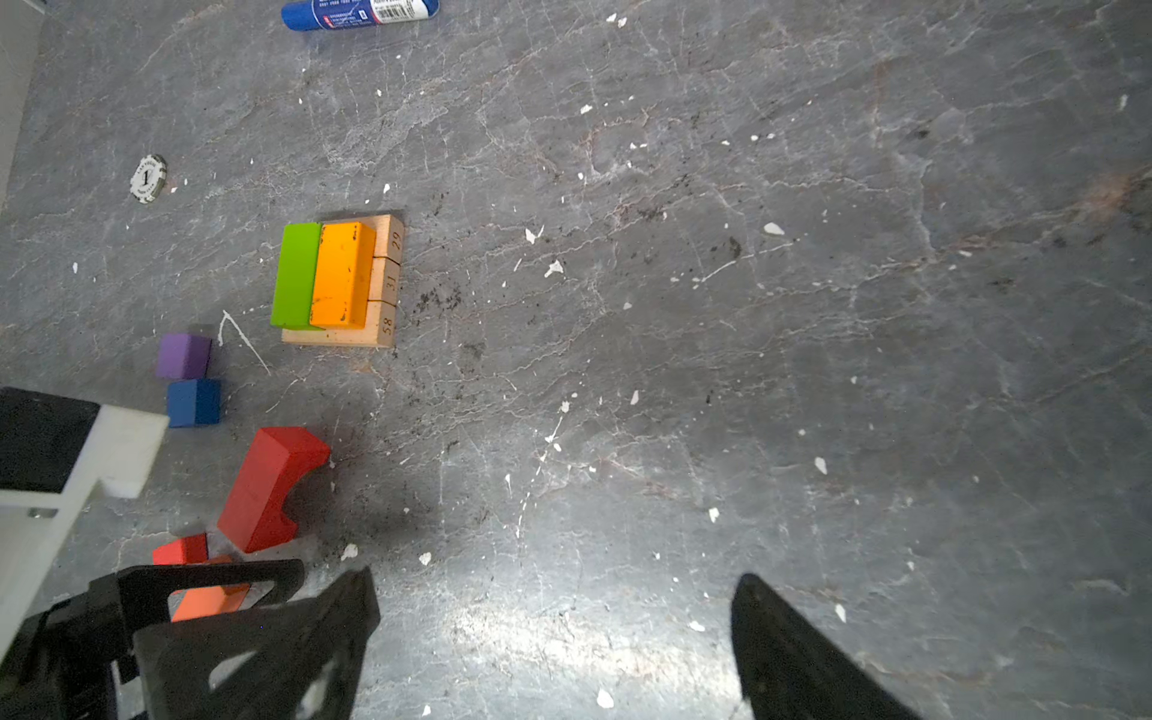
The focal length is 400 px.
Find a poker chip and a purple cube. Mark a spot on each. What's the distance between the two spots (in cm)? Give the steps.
Poker chip: at (149, 179), depth ≈ 34.3 cm
Purple cube: at (183, 356), depth ≈ 28.5 cm
Gap in the image plane ≈ 16.3 cm
Depth gap = 34.3 − 28.5 = 5.8 cm
Total distance = √(gap in the image plane² + depth gap²) = √(16.3² + 5.8²) = 17.3 cm
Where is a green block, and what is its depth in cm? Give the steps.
Position in the image: (295, 274)
Opposite edges: (293, 328), (299, 224)
Size in the image = √((299 − 293)² + (328 − 224)²) = 104 px
True size ≈ 6.1 cm
Depth = focal length × true size / size in the image = 400 × 6.1 / 104 = 23.5 cm
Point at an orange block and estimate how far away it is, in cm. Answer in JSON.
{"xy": [342, 274], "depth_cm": 23.4}
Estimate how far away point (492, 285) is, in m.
0.238
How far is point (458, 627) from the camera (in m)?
0.217
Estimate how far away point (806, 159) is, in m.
0.197
